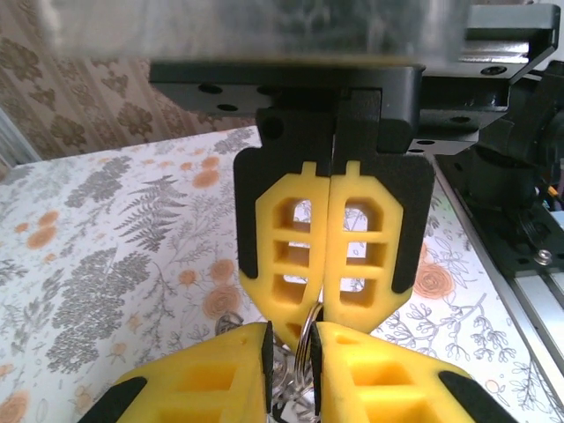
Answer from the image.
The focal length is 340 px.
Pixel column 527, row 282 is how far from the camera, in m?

0.303 m

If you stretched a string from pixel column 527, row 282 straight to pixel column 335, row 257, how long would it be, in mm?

292 mm

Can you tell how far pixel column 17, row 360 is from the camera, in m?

0.335 m

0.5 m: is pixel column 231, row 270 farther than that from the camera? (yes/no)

No

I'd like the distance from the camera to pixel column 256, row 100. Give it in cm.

9.8 cm

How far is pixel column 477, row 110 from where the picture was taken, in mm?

106 mm

